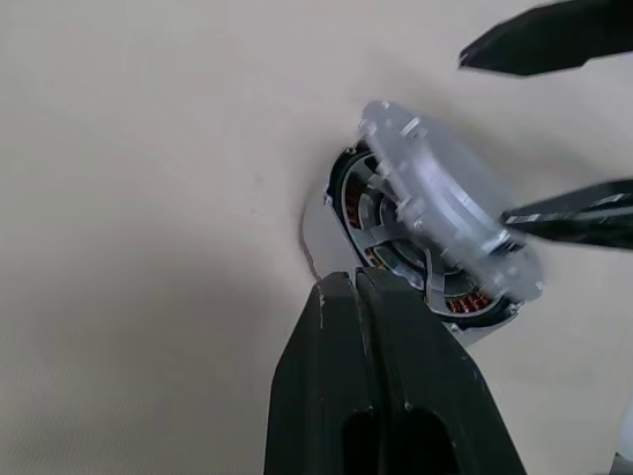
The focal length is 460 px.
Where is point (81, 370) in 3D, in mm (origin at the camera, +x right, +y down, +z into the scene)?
(-59, 34, 113)

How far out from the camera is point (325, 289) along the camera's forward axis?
8.4 centimetres

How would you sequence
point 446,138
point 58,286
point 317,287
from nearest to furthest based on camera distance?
point 317,287 < point 58,286 < point 446,138

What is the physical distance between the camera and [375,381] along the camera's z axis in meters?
0.065

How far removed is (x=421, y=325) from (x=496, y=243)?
7.8 centimetres

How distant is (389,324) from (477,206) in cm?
8.2

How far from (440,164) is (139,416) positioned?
0.104 m

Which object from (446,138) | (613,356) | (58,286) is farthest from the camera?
(613,356)

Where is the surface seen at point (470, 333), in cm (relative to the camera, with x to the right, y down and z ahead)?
(5.2, 3.2, 15.4)

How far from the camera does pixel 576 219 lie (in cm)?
13.3

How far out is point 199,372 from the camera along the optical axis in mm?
126

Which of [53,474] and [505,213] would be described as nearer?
[53,474]

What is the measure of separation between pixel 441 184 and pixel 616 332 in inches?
6.33

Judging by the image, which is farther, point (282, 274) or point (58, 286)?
point (282, 274)

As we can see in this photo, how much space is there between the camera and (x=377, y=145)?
0.432 ft

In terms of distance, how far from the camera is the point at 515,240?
14.3cm

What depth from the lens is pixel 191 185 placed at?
15.5 centimetres

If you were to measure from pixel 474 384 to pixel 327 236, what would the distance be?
100 millimetres

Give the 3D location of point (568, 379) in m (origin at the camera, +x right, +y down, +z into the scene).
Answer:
(0.107, 0.061, 0.195)

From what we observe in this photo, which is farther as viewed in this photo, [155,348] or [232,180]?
[232,180]

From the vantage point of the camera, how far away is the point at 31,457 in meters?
0.100

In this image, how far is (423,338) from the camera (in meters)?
0.070

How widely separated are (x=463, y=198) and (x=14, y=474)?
0.135 metres
